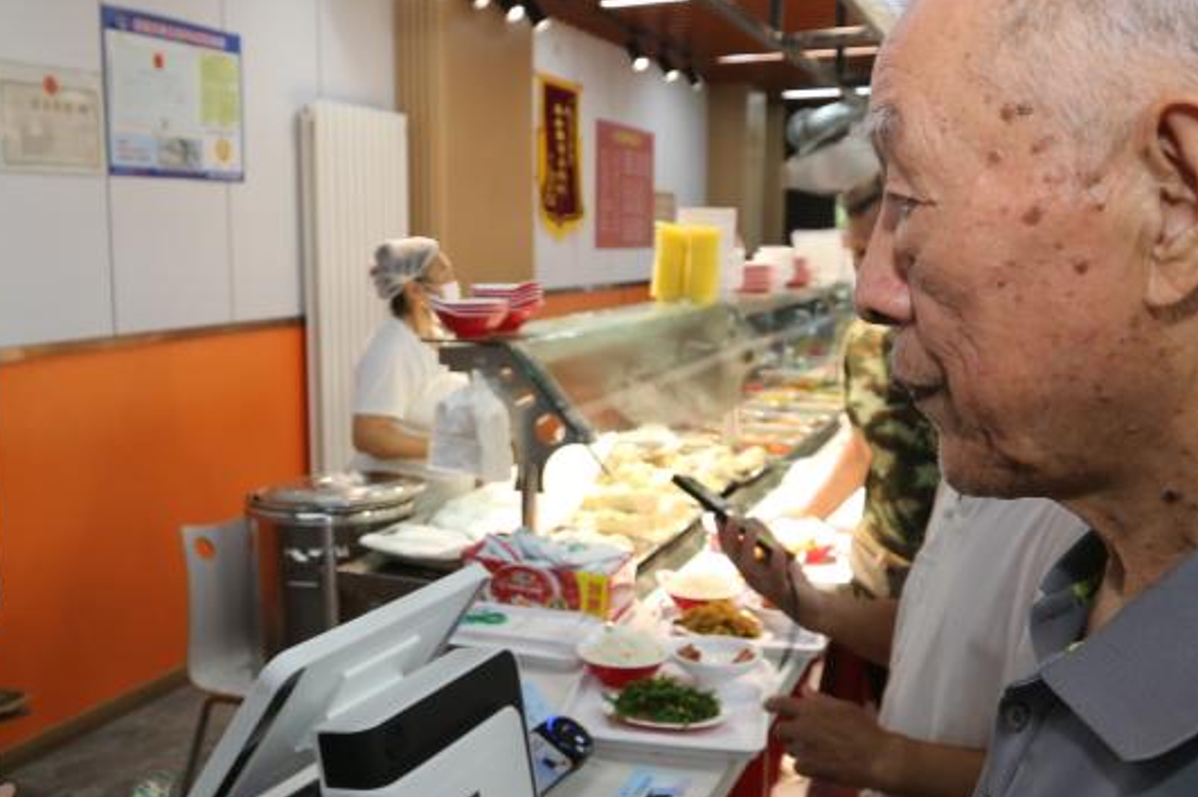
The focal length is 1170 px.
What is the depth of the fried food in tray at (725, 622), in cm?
281.1
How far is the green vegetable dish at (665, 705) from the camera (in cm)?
227.1
